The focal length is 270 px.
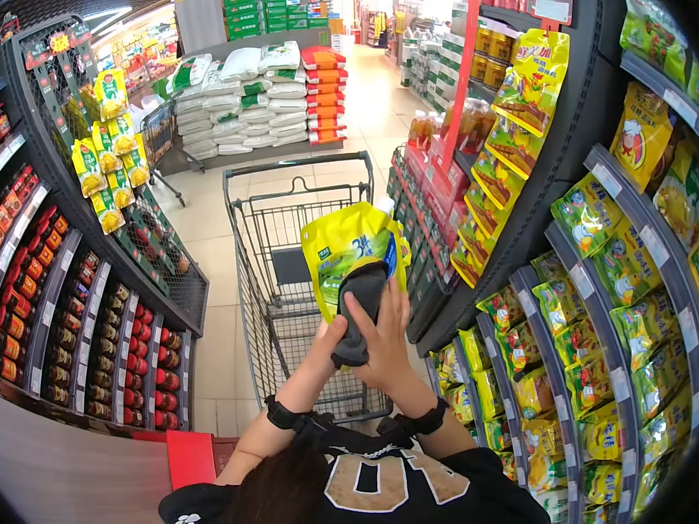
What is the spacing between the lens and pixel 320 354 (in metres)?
0.300

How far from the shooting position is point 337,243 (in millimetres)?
303

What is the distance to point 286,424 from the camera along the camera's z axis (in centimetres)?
32.2

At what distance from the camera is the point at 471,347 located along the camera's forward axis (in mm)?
994

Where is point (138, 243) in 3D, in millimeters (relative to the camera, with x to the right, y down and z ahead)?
(-919, -69, 908)

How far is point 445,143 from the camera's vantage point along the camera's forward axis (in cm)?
87.7

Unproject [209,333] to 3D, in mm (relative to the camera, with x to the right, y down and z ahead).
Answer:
(-850, 454, 1458)

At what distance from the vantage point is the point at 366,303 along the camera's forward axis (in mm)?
302

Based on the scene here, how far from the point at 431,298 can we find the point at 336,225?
0.909 metres

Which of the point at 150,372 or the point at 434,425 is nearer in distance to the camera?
the point at 434,425

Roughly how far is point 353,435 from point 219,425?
96.1 centimetres

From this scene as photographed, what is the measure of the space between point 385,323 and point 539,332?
54.2cm

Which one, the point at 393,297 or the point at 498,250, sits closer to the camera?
the point at 393,297

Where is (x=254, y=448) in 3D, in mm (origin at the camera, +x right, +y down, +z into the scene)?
(-131, 275, 303)

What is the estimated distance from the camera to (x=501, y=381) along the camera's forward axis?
2.398 feet

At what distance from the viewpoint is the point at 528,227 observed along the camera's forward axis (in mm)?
561

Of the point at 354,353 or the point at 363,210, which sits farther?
the point at 363,210

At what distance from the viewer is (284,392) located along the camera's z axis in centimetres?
32.1

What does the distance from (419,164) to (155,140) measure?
2.121 meters

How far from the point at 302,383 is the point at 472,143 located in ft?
2.810

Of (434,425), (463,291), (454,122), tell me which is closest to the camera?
(434,425)

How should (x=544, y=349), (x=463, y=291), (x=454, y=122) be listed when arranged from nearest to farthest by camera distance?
(x=544, y=349) < (x=454, y=122) < (x=463, y=291)

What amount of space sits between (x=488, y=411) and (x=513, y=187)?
0.848 metres
